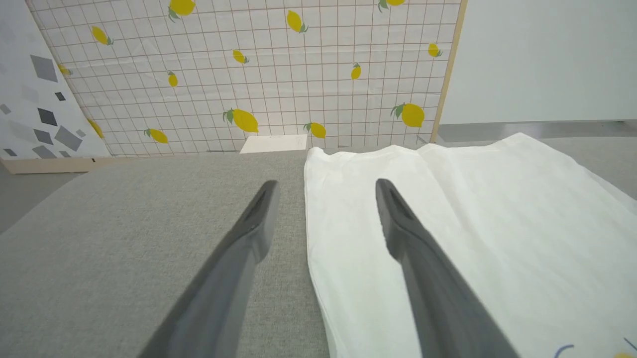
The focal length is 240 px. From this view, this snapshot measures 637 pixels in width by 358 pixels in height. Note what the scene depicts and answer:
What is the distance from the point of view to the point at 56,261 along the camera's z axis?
0.747ft

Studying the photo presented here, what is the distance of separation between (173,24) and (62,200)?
1.886 ft

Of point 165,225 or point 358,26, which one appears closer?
point 165,225

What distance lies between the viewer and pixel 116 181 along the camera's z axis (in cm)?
33.6

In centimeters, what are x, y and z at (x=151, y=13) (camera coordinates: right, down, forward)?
(-45.2, -43.1, 65.6)

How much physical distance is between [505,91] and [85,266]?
1.263 meters

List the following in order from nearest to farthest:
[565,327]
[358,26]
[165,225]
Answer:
[565,327]
[165,225]
[358,26]

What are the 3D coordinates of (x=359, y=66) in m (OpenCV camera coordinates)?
(0.128, -0.310, 0.733)

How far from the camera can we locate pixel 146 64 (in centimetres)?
73.5

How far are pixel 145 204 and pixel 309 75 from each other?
1.962 ft

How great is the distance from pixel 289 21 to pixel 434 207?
0.641 meters

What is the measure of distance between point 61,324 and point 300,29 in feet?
2.409

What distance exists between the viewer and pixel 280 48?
70.8 cm

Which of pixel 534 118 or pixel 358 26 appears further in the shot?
pixel 534 118

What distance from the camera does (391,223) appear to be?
88 mm

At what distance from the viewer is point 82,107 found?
2.674ft

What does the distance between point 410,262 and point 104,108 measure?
1083mm

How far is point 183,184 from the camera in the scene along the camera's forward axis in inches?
12.48

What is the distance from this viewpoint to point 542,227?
0.224m

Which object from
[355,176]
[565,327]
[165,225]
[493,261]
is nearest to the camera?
[565,327]

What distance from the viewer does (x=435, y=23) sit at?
662 millimetres

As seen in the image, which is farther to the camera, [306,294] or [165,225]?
[165,225]

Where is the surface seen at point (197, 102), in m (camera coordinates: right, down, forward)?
(-0.390, -0.223, 0.805)
